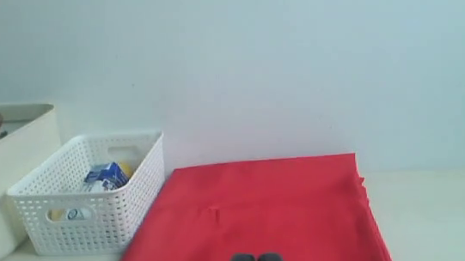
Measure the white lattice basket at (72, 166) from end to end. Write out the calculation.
Real span ≈ 19.2 cm
Edges: (12, 198), (157, 191)
Span in the image = √((157 - 12)² + (198 - 191)²) = 145 px
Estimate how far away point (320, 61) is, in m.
0.617
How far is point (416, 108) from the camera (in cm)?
64.5
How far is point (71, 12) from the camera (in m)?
0.603
